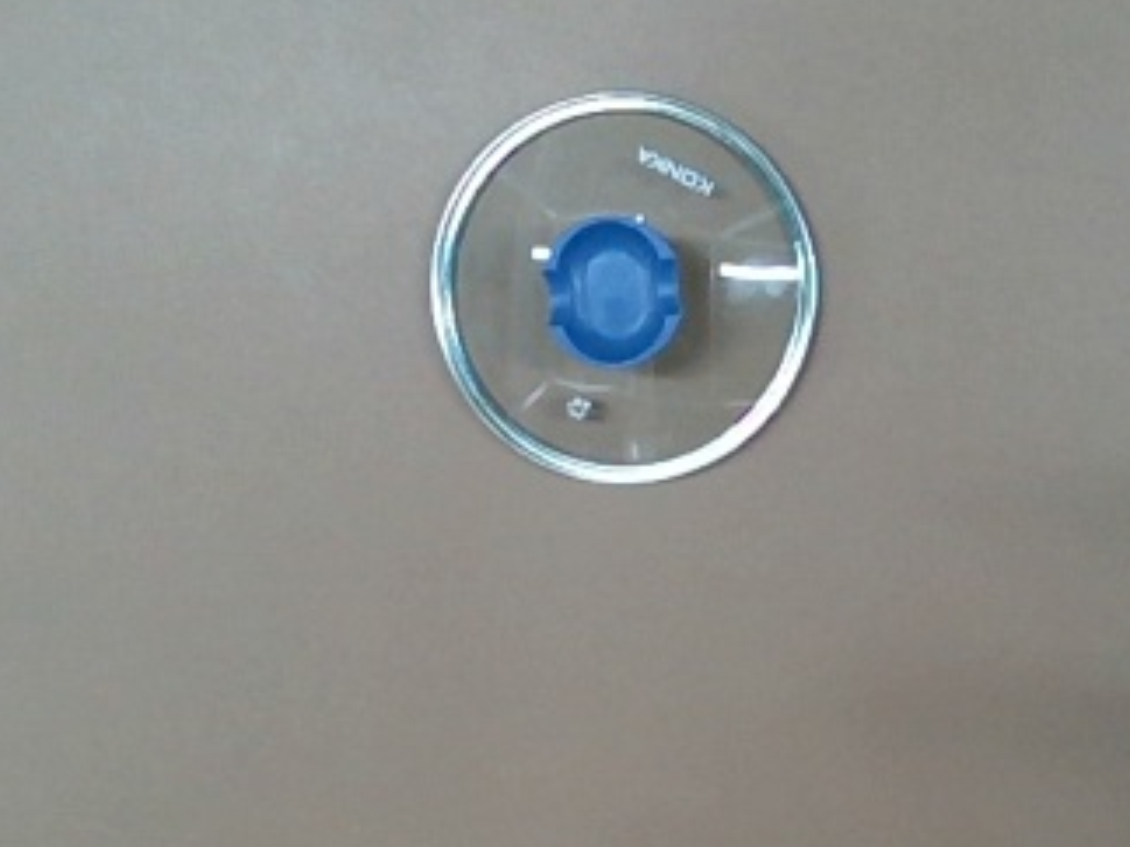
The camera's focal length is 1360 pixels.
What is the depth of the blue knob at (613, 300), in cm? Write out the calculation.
Real span ≈ 6.1 cm
Opposite edges: (603, 215), (622, 364)
Span in the image = sqrt((622 - 603)^2 + (364 - 215)^2) = 150 px
Distance from the camera = focal length * real span / span in the image = 1360 * 6.1 / 150 = 55.3 cm
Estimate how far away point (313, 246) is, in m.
0.618
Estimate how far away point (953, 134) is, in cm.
59.0
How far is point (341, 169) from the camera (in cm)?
61.0
